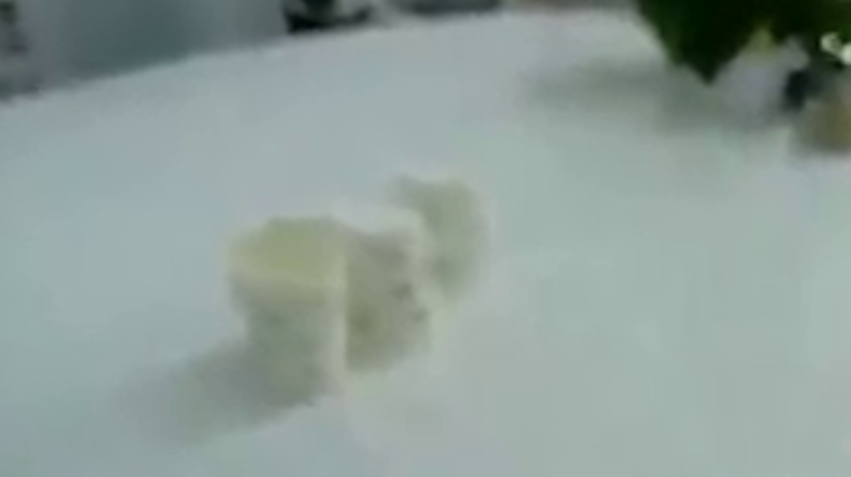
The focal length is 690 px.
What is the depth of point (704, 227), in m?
0.59
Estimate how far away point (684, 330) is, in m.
0.46
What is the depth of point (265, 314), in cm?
33.9
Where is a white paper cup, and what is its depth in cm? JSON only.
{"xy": [285, 265], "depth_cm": 35.1}
